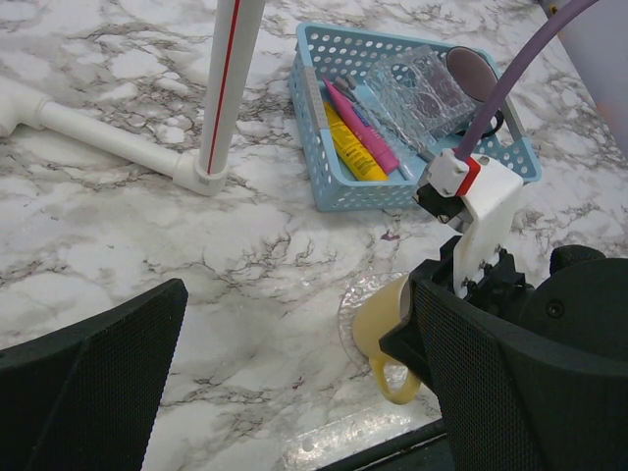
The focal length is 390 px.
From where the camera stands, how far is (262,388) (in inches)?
14.02

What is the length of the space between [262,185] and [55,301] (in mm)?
225

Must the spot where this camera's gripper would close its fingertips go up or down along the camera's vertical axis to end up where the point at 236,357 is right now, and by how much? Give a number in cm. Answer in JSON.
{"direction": "down", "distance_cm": 9.1}

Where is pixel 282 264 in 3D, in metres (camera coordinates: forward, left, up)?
(0.407, 0.037, -0.026)

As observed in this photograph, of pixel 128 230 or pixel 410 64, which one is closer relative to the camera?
pixel 128 230

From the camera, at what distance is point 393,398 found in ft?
1.018

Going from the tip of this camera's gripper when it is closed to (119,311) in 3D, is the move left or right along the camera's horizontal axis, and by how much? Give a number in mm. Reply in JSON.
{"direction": "left", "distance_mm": 50}

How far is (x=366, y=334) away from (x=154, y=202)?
245 mm

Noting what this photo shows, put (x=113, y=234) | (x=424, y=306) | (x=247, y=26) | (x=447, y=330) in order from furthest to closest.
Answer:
(x=113, y=234), (x=247, y=26), (x=424, y=306), (x=447, y=330)

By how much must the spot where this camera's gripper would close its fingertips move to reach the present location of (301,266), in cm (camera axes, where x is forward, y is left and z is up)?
(26.5, 1.0, -0.9)

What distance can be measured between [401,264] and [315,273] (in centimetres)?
11.2

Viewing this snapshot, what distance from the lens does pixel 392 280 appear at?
0.448 m

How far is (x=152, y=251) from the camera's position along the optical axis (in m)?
0.365

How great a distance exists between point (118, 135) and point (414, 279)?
1.018ft

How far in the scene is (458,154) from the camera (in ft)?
0.610

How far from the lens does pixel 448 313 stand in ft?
0.375

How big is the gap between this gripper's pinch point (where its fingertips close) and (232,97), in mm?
175

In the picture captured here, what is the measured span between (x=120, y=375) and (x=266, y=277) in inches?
11.55

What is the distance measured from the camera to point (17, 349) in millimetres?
84

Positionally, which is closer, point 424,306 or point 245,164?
point 424,306

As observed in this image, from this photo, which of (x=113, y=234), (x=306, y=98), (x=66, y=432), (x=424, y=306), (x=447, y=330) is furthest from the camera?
(x=306, y=98)

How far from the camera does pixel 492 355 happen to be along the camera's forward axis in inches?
3.41

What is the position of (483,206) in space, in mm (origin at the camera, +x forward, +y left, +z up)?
(195, -85, 17)

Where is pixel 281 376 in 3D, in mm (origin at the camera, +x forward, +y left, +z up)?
(366, 35, -130)

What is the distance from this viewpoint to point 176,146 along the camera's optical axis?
1.353 ft

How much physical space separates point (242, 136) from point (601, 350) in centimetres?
40.1

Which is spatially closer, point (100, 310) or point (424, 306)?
point (424, 306)
